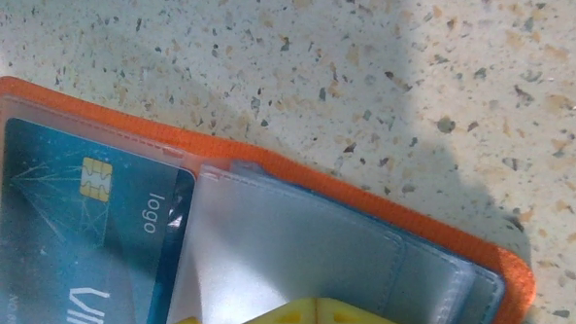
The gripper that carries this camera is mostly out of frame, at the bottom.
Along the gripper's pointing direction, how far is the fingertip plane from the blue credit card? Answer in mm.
21 millimetres.
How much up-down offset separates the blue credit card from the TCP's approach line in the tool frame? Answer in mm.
Up by 17 millimetres.
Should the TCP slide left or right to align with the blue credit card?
Left.
